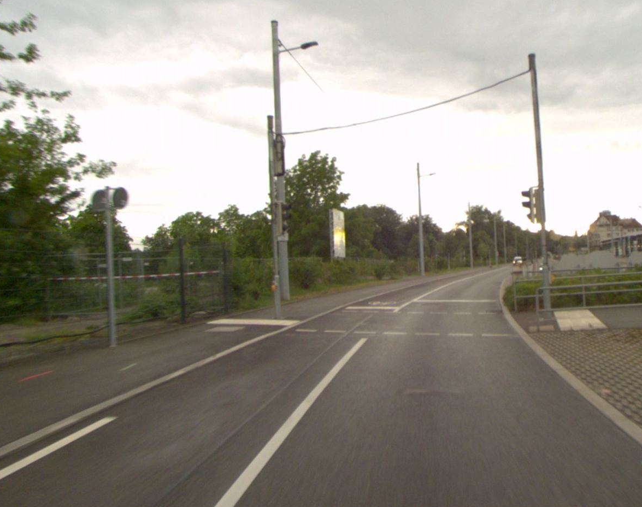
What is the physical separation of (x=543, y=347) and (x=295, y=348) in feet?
15.3

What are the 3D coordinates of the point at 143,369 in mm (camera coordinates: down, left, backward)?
(1805, 2609, -8389)

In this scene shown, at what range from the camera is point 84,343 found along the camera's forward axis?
1104cm

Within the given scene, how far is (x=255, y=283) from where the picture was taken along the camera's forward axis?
679 inches

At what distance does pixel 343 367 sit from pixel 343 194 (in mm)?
60027

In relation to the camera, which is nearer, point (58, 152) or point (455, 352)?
point (455, 352)

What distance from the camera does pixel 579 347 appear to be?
814 cm

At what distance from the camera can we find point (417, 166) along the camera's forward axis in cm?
4624

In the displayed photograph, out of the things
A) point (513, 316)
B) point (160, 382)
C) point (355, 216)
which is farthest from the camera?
point (355, 216)

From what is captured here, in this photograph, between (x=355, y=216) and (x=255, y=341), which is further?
(x=355, y=216)

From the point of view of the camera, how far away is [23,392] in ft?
24.0

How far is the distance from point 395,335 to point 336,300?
9452 mm

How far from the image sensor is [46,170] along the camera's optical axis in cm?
1760

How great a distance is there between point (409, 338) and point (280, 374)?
3746 mm

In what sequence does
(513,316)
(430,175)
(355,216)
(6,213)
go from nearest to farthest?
(513,316) → (6,213) → (430,175) → (355,216)

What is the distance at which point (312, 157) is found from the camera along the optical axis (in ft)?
217

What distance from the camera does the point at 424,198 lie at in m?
48.4

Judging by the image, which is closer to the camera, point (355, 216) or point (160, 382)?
point (160, 382)

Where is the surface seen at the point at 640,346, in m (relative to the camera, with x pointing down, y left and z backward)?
(1.58, -5.46, -7.54)

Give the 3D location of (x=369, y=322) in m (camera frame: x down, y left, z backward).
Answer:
(1.84, -1.42, -13.27)

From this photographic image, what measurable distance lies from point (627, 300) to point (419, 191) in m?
34.7

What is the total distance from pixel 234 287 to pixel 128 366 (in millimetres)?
7816

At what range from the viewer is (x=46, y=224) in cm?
1706
